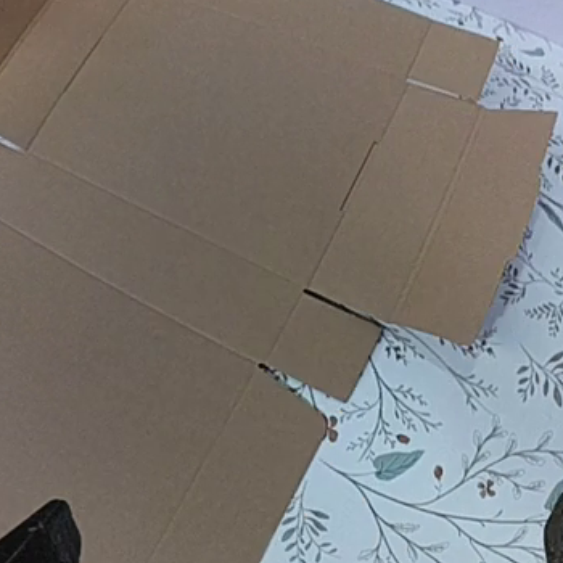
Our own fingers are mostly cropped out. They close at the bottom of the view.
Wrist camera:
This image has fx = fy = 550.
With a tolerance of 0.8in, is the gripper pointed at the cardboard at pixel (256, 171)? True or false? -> False.
